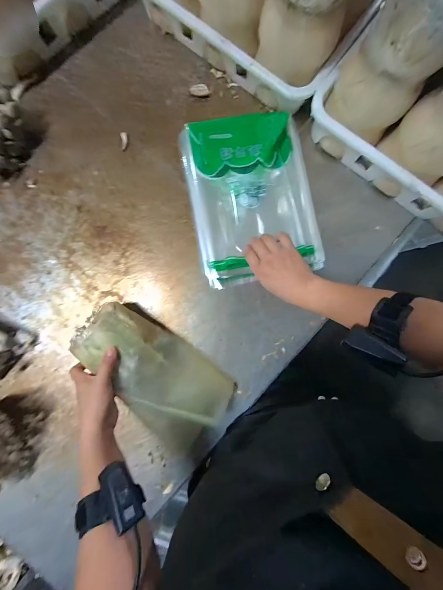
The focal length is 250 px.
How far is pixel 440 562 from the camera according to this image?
14.1 cm

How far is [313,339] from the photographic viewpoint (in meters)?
0.515

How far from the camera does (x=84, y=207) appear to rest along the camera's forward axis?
0.527m

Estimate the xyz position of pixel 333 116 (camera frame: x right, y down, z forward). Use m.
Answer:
(0.209, -0.331, 0.468)

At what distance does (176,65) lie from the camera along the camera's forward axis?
1.791 ft

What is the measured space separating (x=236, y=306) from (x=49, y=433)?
458 millimetres

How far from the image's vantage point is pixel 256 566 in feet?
0.642

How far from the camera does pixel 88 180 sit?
53.3 centimetres

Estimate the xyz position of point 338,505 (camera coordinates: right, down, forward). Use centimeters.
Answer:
(8.8, 16.0, 19.1)

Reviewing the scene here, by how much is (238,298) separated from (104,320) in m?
0.254

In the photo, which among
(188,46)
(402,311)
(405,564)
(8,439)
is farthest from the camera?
(188,46)

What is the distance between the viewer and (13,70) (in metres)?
0.513

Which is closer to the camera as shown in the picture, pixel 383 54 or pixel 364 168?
pixel 383 54

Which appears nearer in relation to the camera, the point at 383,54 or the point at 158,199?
the point at 383,54

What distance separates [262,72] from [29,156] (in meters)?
0.505

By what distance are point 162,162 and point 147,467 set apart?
63.3 centimetres

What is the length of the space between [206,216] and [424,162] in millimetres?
400

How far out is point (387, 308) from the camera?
0.323 meters

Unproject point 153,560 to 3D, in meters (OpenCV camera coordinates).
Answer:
(-0.084, 0.329, 0.311)

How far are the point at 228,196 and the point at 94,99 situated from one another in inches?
14.79

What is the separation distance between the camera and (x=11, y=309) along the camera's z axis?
1.740ft

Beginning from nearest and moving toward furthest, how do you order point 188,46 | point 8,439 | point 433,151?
point 433,151, point 8,439, point 188,46

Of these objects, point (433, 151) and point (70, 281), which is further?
point (70, 281)
